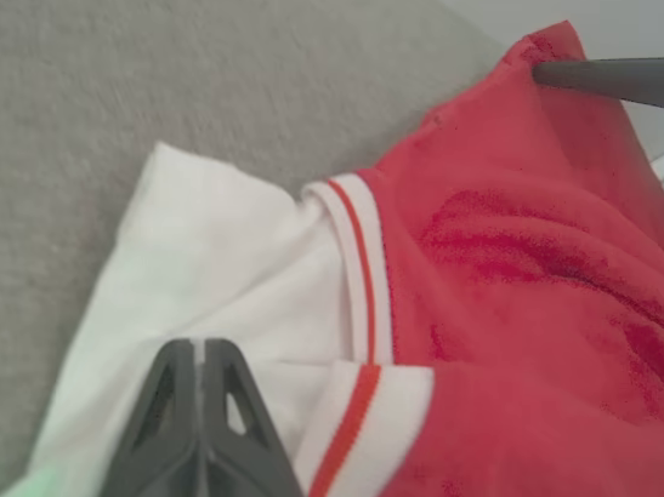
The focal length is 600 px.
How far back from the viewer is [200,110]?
165 mm

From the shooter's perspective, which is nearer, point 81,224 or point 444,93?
point 81,224

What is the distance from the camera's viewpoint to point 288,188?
17.4cm

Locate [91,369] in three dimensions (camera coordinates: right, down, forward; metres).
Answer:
(-0.044, 0.022, 0.104)

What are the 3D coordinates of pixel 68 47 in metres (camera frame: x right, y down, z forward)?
(-0.066, -0.051, 0.143)

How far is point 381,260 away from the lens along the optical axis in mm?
167

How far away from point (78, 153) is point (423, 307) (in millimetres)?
104

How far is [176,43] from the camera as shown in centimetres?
17.4

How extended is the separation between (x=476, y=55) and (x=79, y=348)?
0.31 meters

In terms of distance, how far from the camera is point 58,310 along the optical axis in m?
0.11

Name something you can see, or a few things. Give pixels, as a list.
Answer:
- white sleeve (213,251)

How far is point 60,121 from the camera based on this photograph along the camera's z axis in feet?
0.42

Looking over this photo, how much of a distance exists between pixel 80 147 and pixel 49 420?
6.3cm

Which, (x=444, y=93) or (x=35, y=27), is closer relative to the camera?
(x=35, y=27)

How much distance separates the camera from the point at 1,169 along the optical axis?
0.11m

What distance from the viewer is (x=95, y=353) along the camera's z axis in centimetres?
10.6

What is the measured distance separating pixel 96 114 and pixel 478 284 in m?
0.14
